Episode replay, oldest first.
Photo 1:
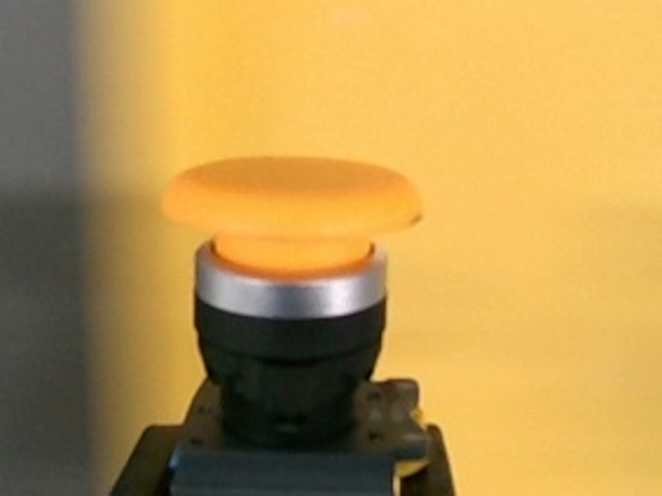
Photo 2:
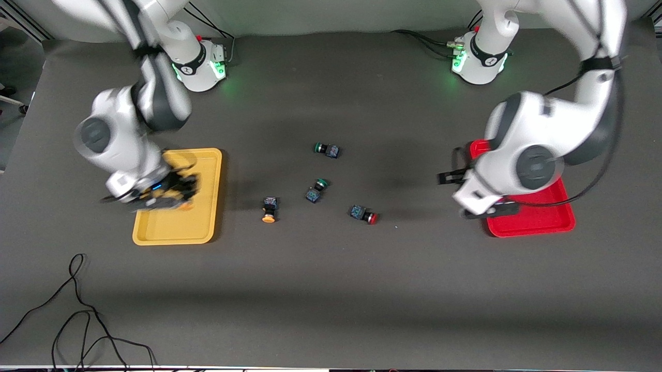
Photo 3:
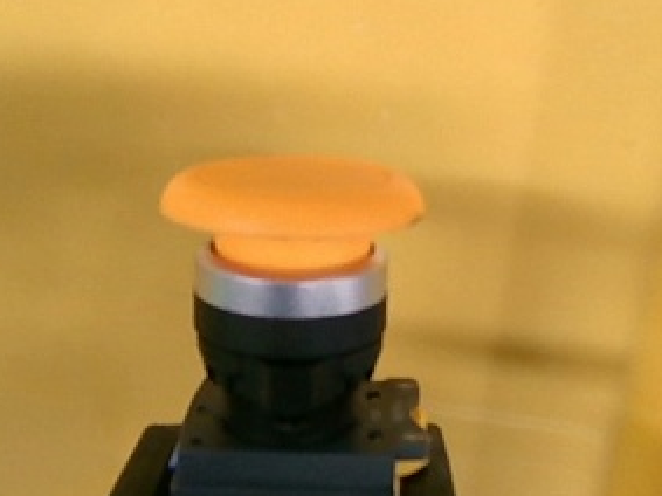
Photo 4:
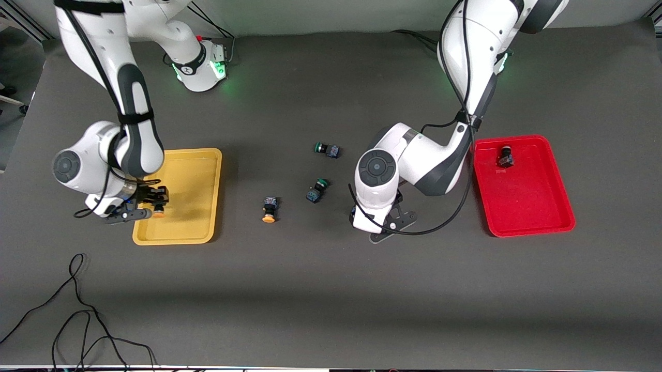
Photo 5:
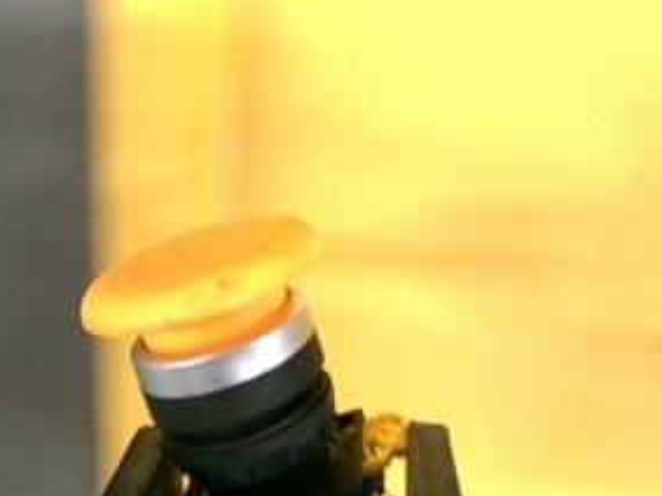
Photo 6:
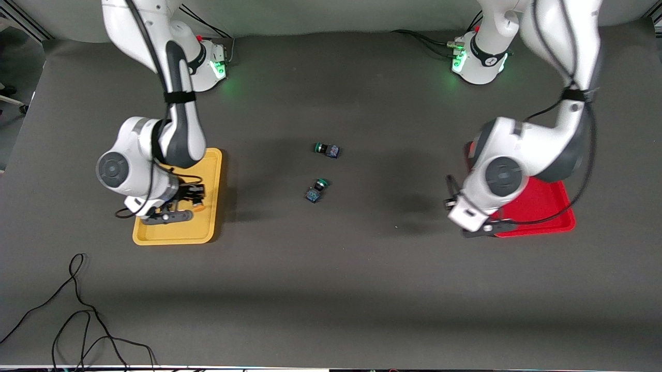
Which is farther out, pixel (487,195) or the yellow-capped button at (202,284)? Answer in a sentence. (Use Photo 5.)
Of the pair pixel (487,195) and the yellow-capped button at (202,284), the one farther out is pixel (487,195).
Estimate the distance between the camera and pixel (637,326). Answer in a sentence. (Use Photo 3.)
The camera is separated from pixel (637,326) by 7.6 inches.
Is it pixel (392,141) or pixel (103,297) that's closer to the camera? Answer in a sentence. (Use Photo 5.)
Pixel (392,141) and pixel (103,297) differ in depth, and the closer of them is pixel (103,297).
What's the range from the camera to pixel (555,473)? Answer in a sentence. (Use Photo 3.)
Relative to the camera, pixel (555,473) sits at a depth of 8.1 inches.
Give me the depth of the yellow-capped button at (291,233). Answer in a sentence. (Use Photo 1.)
The distance from the camera to the yellow-capped button at (291,233) is 5.0 inches.
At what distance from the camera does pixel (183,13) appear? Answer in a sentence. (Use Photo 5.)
The depth at pixel (183,13) is 8.1 inches.
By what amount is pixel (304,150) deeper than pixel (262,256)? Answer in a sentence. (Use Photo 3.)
Behind pixel (262,256), at a greater camera distance, sits pixel (304,150), by 2.2 inches.
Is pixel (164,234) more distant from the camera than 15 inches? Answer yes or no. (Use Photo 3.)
no
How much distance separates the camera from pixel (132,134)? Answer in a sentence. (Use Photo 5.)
From the look of it, pixel (132,134) is 8.3 inches from the camera.
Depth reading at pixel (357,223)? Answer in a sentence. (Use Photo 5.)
The camera is separated from pixel (357,223) by 9.6 inches.
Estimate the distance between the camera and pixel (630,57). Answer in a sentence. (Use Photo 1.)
The range from the camera to pixel (630,57) is 11.5 inches.
